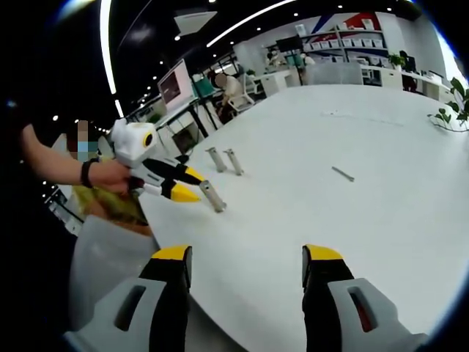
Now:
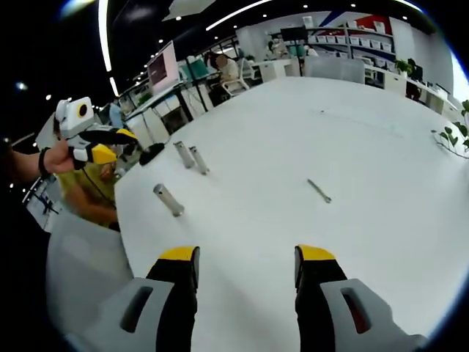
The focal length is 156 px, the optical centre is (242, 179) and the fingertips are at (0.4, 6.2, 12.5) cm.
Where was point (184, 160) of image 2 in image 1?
[216, 164]
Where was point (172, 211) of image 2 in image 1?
[215, 207]
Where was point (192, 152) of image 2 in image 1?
[228, 154]
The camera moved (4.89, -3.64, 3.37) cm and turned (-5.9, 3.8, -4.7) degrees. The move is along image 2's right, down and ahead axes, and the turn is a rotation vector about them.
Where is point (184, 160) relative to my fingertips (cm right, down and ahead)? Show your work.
Same point in image 1: (216, 164)
Lens distortion: too large to triangulate
Depth by eye ≈ 33.2 cm
Right of the camera ≈ -13.1 cm
Down from the camera ≈ -4.2 cm
From the fingertips = (right, down, depth) − fingertips = (-13.1, -4.2, 33.2) − (0.4, 6.2, 12.5) = (-13.5, -10.4, 20.7) cm
Between the fingers? no
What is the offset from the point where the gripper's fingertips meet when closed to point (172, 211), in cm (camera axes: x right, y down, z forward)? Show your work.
Same point in image 1: (215, 207)
Lens distortion: too large to triangulate
Depth by eye ≈ 23.8 cm
Right of the camera ≈ -11.7 cm
Down from the camera ≈ 5.5 cm
From the fingertips = (right, down, depth) − fingertips = (-11.7, 5.5, 23.8) − (0.4, 6.2, 12.5) = (-12.1, -0.7, 11.3) cm
Between the fingers? no
